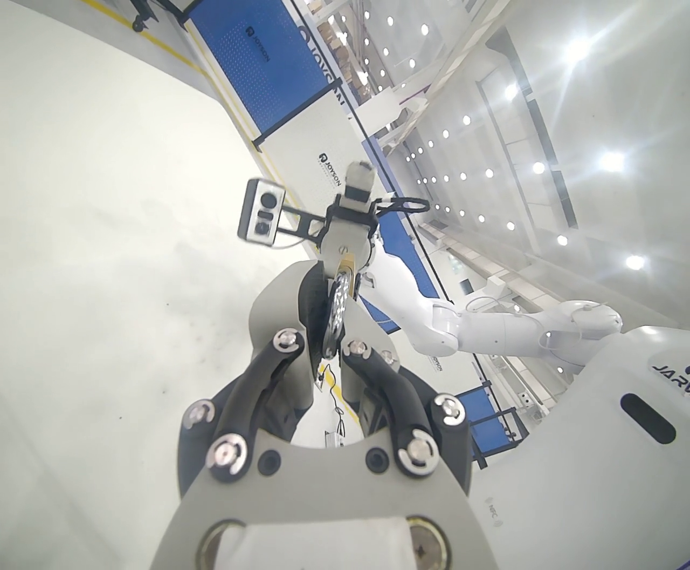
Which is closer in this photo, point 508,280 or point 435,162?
point 508,280

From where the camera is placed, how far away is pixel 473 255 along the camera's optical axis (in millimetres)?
6494

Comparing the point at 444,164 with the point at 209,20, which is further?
the point at 444,164

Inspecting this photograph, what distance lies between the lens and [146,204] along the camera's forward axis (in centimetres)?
29.2

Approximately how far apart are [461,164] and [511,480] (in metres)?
7.136

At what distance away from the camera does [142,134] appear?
338 millimetres

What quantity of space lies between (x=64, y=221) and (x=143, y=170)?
142mm

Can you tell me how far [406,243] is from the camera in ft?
9.914

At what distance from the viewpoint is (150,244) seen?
0.901 feet

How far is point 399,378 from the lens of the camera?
8.1cm

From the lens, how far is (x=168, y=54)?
213.9 centimetres

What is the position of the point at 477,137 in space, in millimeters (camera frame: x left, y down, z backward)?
(-3009, -3110, -5289)

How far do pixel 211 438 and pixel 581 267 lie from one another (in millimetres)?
6302

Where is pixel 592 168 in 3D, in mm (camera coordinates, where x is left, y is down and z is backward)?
(-3792, -1716, -3507)

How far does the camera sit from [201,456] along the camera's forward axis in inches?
2.56

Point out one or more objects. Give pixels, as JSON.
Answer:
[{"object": "chrome shackle", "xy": [335, 309]}]

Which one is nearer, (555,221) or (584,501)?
(584,501)

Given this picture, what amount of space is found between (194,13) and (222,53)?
568 mm
